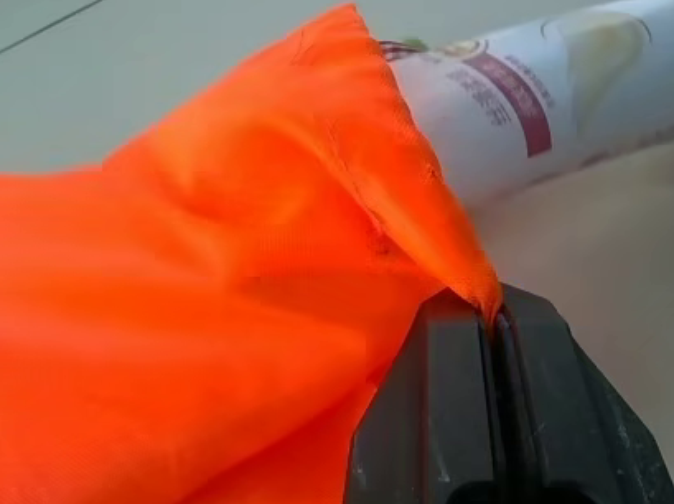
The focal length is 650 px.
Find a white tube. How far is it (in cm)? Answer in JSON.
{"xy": [529, 102], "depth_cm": 15.2}
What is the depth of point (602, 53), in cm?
15.7
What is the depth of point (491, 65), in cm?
15.4
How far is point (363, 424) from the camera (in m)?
0.068
